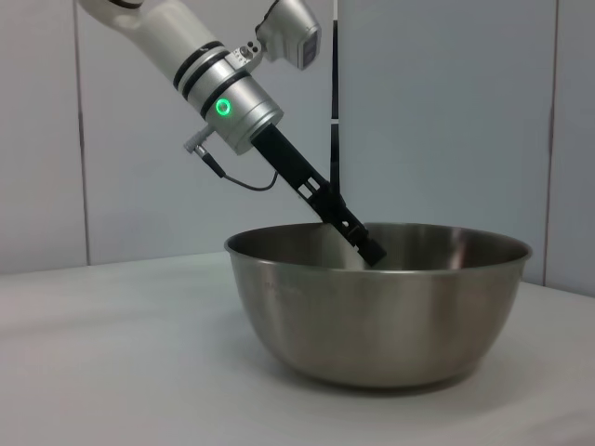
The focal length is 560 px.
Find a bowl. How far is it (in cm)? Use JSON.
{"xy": [414, 320], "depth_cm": 34.6}
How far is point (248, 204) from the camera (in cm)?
91.2
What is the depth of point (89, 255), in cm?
79.7
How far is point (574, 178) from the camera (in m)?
0.633
